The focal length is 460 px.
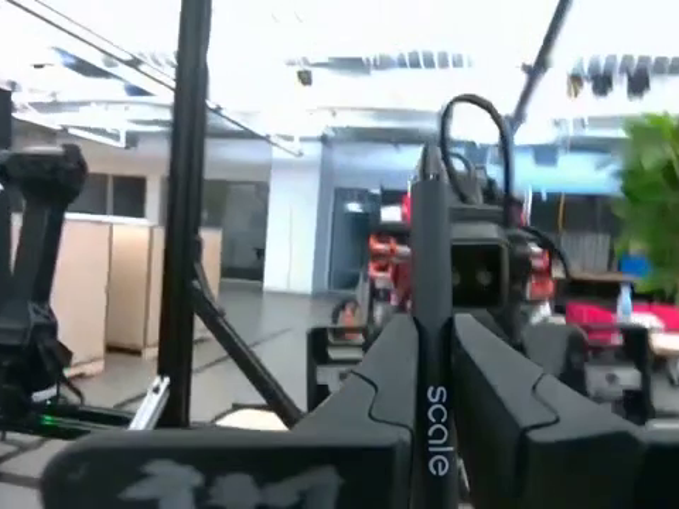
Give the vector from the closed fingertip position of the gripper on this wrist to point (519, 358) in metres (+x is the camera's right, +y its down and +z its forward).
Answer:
(0.010, -0.001, -0.030)

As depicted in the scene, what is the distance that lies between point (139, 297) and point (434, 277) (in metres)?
4.06

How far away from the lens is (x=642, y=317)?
2.15 meters

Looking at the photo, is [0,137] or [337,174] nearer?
[0,137]

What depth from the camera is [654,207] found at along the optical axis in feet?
1.29

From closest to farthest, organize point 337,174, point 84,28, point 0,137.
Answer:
point 0,137 → point 84,28 → point 337,174

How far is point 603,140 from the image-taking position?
4204mm

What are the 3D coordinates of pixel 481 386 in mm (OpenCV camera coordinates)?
(23, 21, 71)

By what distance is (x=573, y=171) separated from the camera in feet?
13.98

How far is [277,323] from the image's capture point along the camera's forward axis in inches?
184.23

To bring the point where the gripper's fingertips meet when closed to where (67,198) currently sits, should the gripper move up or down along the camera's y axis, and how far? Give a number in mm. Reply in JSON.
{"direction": "up", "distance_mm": 101}

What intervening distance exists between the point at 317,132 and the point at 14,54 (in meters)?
2.85

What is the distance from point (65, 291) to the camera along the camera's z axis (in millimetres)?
3184

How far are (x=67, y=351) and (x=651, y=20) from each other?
13.855ft

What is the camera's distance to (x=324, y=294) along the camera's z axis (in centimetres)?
528.5

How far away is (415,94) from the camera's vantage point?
15.098 ft

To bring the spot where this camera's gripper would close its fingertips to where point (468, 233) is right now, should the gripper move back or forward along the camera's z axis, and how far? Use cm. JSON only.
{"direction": "forward", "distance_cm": 15.5}

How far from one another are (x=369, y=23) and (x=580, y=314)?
2.96m

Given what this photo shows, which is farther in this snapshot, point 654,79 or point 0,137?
point 654,79

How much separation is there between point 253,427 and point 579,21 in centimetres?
393.1

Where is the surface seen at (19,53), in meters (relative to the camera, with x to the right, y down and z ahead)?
(-2.908, -1.844, 4.477)

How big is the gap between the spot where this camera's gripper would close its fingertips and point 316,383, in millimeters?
179

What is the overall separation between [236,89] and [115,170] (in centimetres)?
153.9

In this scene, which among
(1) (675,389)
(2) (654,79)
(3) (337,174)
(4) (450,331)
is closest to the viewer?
(4) (450,331)

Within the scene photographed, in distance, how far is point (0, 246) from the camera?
2.47 metres

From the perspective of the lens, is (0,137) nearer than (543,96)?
Yes

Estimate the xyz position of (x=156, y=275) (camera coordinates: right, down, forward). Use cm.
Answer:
(-148.7, 16.8, 391.4)
